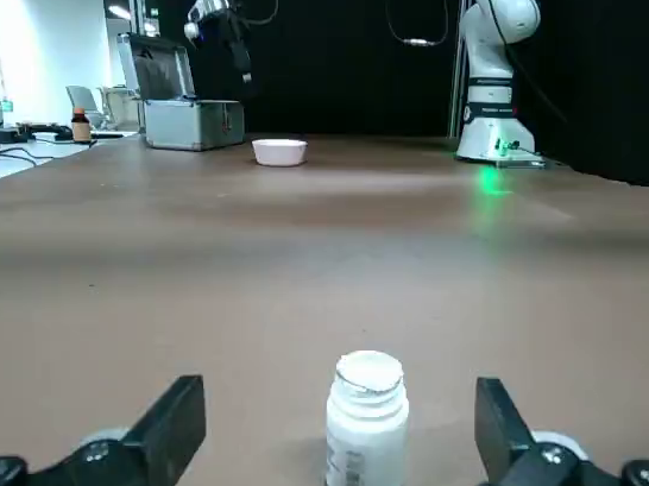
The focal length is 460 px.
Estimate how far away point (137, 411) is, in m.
0.234
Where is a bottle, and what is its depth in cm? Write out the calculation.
Location: (366, 427)
Opposite edges: (325, 429), (406, 430)
Apparent size = √((406 − 325)² + (430 − 429)²) = 81 px
Real size ≈ 3.2 cm
Distance from the camera = focal length × real size / apparent size = 460 × 3.2 / 81 = 18.2 cm
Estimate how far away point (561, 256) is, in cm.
49.3
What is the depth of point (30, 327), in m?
0.309
